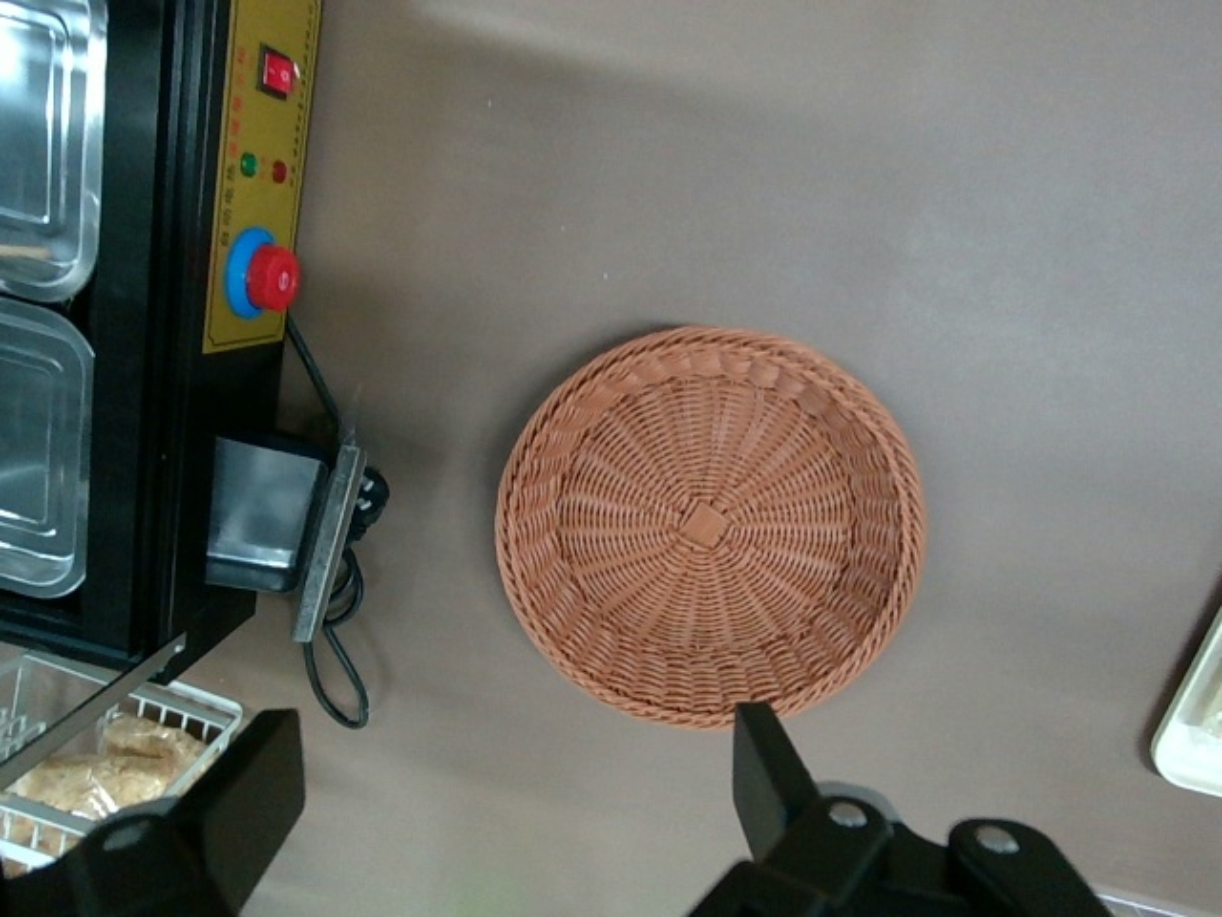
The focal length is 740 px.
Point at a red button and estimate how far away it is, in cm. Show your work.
Pixel: (270, 277)
Edge pixels: (267, 311), (279, 245)
Apparent size = √((279 - 267)² + (311 - 245)²) = 67 px
Real size ≈ 4.2 cm
Depth = focal length × real size / apparent size = 740 × 4.2 / 67 = 46.4 cm
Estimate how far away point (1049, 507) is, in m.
0.54
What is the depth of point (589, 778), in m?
0.63
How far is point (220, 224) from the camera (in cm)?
42.6
